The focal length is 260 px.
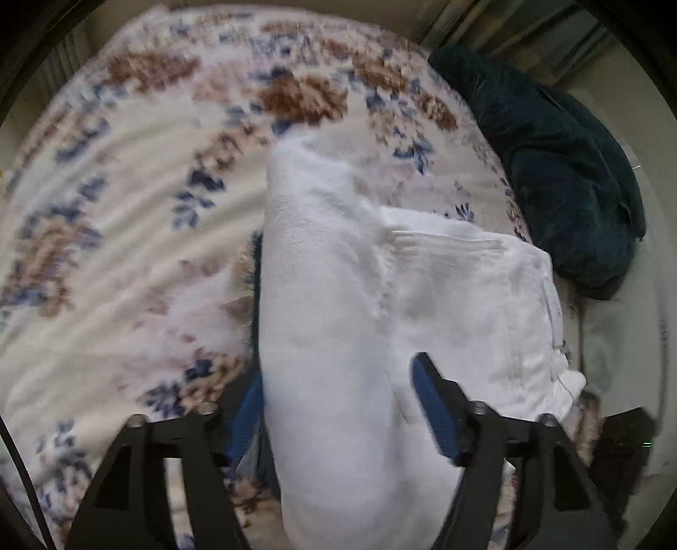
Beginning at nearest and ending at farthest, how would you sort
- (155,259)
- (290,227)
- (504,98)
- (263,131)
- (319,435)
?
(319,435) < (290,227) < (155,259) < (263,131) < (504,98)

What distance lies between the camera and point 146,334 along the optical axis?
0.766ft

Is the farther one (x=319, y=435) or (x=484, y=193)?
(x=484, y=193)

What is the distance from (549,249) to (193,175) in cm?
74.8

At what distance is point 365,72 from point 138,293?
0.69 metres

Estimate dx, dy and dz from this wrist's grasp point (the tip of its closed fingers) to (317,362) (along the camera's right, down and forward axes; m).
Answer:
(-0.012, 0.006, 0.005)

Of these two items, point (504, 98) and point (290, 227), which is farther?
point (504, 98)

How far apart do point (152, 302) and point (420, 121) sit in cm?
64.3

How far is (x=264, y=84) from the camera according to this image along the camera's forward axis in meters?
0.39

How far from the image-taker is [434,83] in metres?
0.58

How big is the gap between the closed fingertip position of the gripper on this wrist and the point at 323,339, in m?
0.01

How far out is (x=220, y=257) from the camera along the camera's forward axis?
11.25 inches

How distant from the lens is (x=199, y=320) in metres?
0.26

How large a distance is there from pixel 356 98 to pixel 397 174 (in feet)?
0.72

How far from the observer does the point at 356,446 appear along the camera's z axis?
0.11 metres

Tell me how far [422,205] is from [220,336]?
37.5 centimetres

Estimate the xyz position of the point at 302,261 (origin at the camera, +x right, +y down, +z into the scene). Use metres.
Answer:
(-0.023, -0.015, 0.153)

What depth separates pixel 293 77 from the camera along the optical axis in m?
0.41

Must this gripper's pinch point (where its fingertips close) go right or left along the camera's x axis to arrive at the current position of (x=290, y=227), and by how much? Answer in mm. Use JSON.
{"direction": "left", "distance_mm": 31}

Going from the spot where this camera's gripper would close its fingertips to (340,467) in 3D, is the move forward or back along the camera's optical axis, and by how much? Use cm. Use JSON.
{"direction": "back", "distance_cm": 2.5}

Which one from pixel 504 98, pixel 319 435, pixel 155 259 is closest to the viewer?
pixel 319 435

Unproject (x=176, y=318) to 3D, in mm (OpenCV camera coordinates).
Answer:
(-189, 36, 252)

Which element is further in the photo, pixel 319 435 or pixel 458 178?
pixel 458 178

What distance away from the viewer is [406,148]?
18.14 inches

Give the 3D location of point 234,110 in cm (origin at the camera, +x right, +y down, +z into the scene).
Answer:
(-18.8, -31.3, 35.2)

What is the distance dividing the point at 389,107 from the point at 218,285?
527 mm

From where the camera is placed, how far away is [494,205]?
50.9 centimetres
